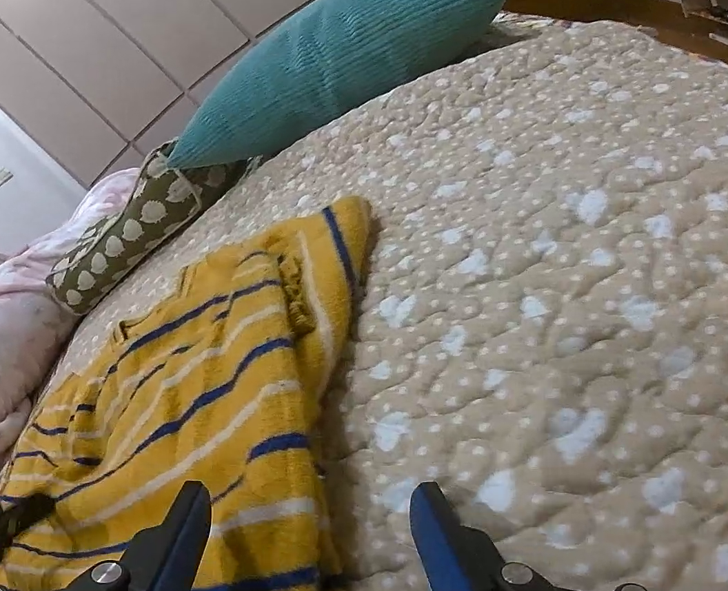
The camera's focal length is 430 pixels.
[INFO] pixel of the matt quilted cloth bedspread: (627, 317)
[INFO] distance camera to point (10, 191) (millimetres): 1553
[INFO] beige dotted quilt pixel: (627, 262)
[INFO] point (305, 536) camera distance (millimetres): 99
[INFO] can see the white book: no
